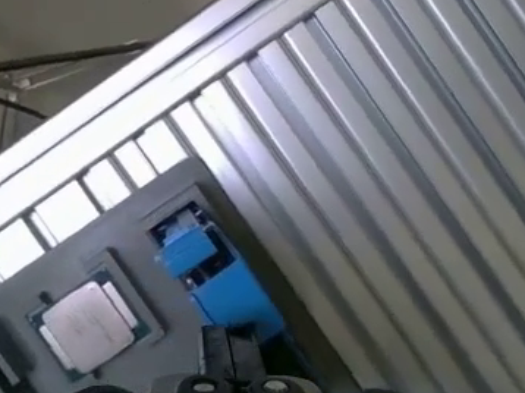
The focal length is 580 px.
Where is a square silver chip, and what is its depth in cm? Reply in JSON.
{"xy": [84, 323], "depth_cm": 32.1}
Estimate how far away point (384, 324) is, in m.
0.34
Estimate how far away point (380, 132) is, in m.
0.34
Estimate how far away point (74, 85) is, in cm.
108.2
